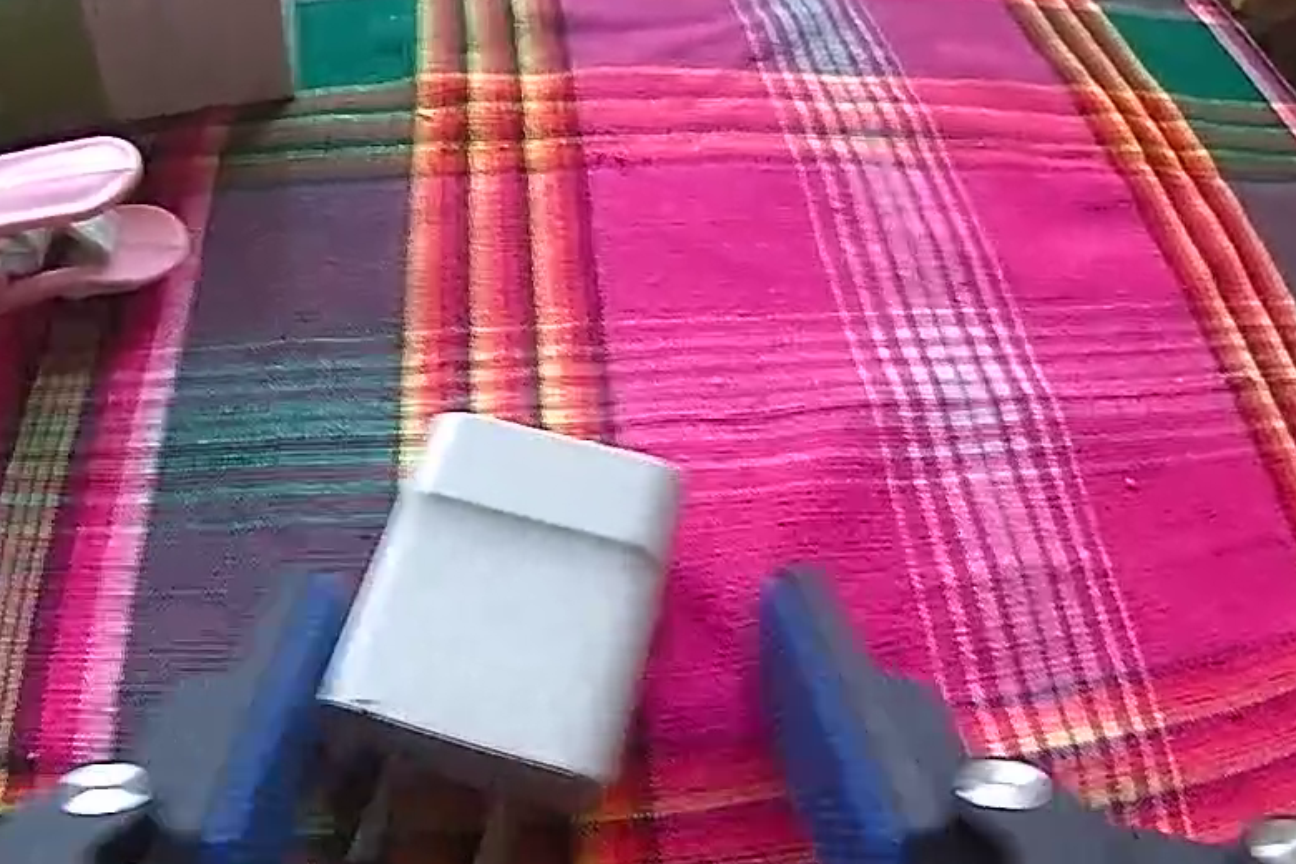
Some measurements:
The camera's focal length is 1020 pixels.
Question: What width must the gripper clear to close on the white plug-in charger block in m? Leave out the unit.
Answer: 0.031

